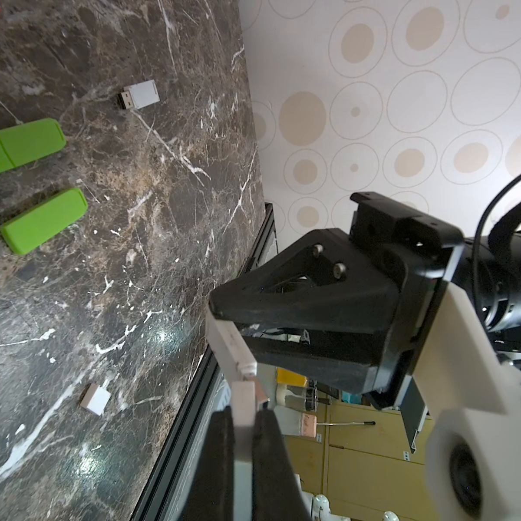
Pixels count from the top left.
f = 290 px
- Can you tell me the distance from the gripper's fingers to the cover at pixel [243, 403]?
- Something like 0.9 centimeters.
